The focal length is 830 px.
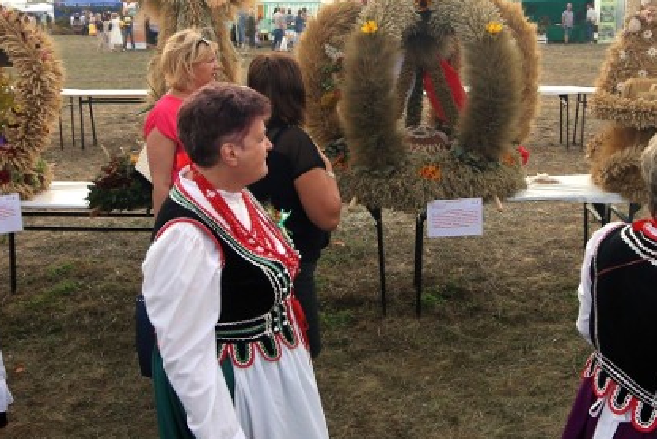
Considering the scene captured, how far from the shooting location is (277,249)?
2.15 meters

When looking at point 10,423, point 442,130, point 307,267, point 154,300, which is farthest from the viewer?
point 442,130

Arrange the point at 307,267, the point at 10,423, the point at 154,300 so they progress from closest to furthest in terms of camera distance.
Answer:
1. the point at 154,300
2. the point at 307,267
3. the point at 10,423

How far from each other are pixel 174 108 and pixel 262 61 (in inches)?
20.4

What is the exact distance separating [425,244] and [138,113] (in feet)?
27.7

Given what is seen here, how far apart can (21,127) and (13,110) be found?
16 cm

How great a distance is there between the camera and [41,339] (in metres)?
5.22

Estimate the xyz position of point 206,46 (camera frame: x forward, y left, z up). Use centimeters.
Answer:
(357, 50, 72)

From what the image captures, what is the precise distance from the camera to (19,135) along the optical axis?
212 inches

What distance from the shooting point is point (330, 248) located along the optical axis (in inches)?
264

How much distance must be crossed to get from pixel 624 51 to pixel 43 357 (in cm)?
419

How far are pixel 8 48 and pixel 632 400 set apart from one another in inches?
175

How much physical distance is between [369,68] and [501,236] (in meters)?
2.83

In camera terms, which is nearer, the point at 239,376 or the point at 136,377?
the point at 239,376

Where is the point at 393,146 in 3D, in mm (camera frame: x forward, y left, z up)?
(4710, -374, 413)

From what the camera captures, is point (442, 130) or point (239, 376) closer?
point (239, 376)

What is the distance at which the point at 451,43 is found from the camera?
489 cm

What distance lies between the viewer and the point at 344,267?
6.25m

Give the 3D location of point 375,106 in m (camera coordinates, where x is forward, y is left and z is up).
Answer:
(4.57, -0.27, 0.62)

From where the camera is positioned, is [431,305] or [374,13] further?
[431,305]

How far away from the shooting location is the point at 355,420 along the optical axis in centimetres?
405

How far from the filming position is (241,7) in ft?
19.9

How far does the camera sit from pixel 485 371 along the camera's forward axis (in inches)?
176
